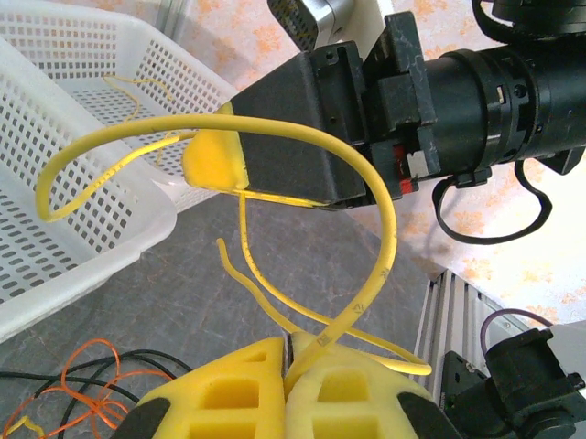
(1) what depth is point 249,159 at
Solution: 0.138 m
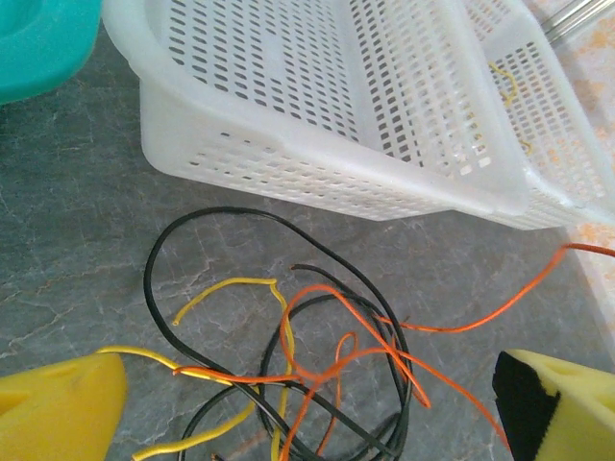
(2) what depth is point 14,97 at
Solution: 0.083 m
